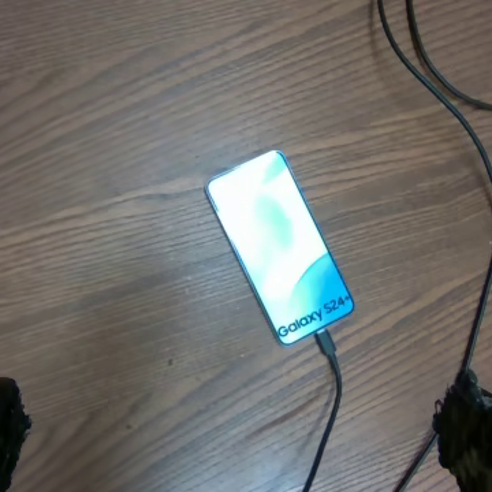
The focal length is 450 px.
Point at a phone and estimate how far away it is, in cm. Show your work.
Pixel: (256, 197)
Endpoints: (240, 164), (319, 329)
Apparent size = sqrt((319 - 240)^2 + (329 - 164)^2) = 183 px
True size: about 15.8 cm
Depth = focal length * true size / apparent size = 450 * 15.8 / 183 = 38.9 cm
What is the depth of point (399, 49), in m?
0.412
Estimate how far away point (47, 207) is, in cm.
36.6
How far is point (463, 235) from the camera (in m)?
0.419
